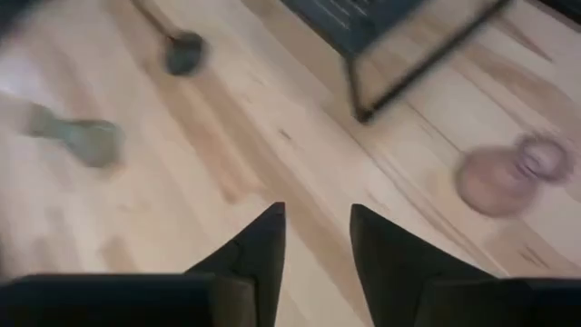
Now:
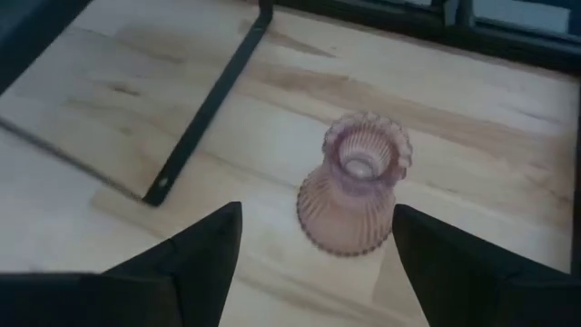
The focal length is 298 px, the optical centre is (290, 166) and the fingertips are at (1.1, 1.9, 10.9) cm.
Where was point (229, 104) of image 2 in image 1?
[439, 71]
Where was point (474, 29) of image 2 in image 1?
out of view
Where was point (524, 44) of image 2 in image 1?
out of view
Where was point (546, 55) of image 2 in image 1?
out of view
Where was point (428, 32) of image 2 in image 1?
out of view
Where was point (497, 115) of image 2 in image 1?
out of view
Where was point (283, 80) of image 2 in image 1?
[494, 69]
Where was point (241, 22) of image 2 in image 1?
out of view
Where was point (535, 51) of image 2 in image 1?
out of view
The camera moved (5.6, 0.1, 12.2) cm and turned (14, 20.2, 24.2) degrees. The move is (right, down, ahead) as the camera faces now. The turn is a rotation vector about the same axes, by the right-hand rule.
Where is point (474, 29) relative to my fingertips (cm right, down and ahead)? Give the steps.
In image 1: out of view, so can't triangulate
Depth by eye ≈ 24.6 cm
Right of the camera ≈ 15.4 cm
Down from the camera ≈ -11.4 cm
From the fingertips = (right, down, depth) − fingertips = (15.4, -11.4, 24.6) − (1.1, 1.9, 10.9) = (14.3, -13.3, 13.7) cm
Between the fingers? no
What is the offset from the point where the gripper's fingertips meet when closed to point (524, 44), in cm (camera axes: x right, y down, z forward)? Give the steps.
In image 1: out of view, so can't triangulate
Depth by eye ≈ 24.3 cm
Right of the camera ≈ 19.3 cm
Down from the camera ≈ -10.0 cm
From the fingertips = (right, down, depth) − fingertips = (19.3, -10.0, 24.3) − (1.1, 1.9, 10.9) = (18.2, -11.9, 13.4) cm
Between the fingers? no
